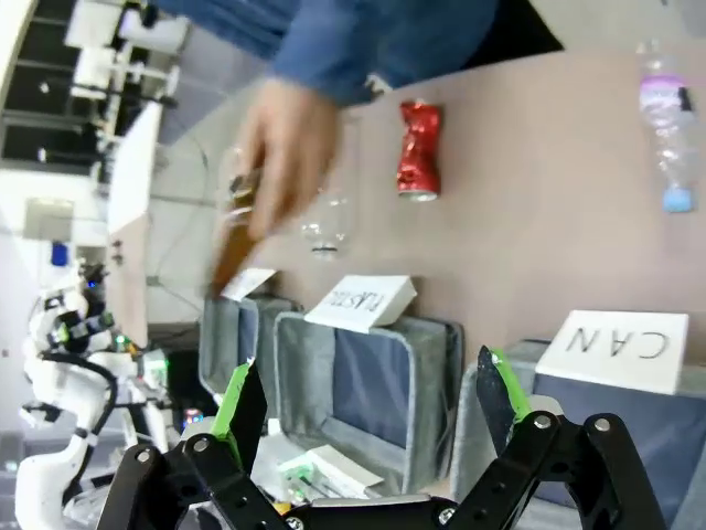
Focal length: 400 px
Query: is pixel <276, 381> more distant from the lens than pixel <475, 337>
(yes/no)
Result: Yes.
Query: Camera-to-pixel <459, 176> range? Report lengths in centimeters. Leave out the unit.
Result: 49.8
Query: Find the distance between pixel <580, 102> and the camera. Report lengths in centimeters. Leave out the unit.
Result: 37.3
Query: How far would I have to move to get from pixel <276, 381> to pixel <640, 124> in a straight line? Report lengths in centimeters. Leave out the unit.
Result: 62.0
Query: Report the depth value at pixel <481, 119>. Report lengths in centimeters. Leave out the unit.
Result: 47.1
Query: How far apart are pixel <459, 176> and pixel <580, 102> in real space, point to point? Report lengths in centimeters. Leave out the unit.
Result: 18.4
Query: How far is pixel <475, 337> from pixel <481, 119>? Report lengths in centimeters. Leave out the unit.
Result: 27.4
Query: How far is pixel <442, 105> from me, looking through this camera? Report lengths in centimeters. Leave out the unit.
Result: 51.4
